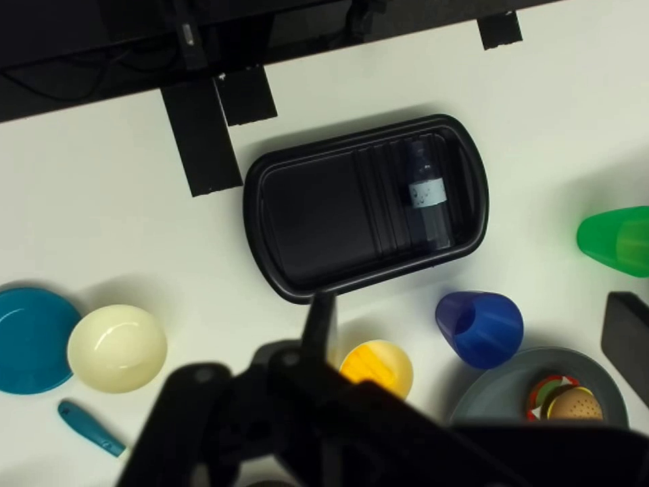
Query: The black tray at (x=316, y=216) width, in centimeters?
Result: The black tray at (x=316, y=216): about 15.3cm.
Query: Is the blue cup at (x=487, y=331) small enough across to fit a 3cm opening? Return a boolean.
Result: false
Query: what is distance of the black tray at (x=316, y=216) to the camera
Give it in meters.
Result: Maybe 0.515m.
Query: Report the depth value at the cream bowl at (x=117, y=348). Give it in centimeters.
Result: It's about 46.8cm away.
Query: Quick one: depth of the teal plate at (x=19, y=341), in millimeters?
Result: The depth is 452mm.
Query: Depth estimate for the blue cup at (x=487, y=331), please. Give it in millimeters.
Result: I'd say 487mm.
